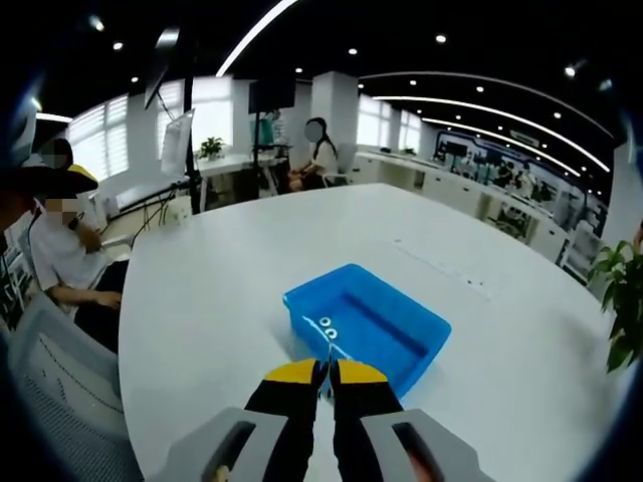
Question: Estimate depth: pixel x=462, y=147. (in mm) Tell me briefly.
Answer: The camera is separated from pixel x=462, y=147 by 3789 mm.

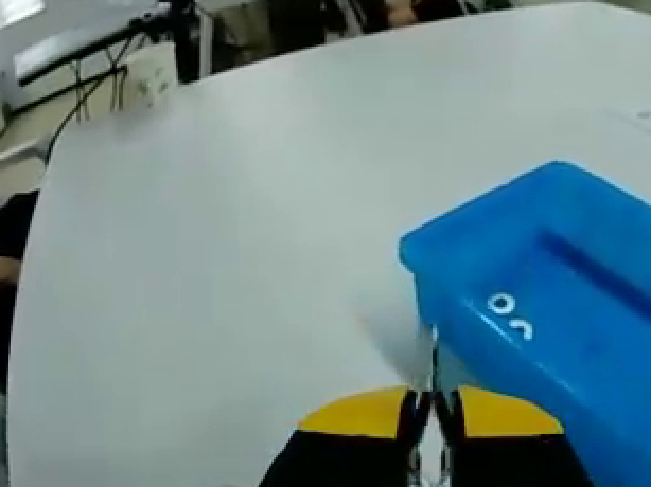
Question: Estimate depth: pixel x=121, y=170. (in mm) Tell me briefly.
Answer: The camera is separated from pixel x=121, y=170 by 428 mm.

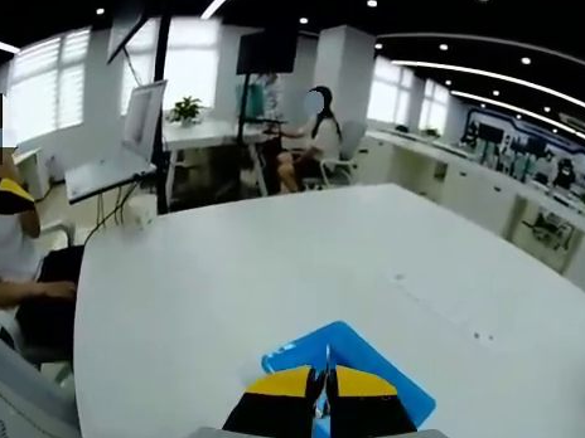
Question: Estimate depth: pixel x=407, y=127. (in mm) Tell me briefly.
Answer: The camera is separated from pixel x=407, y=127 by 5564 mm.

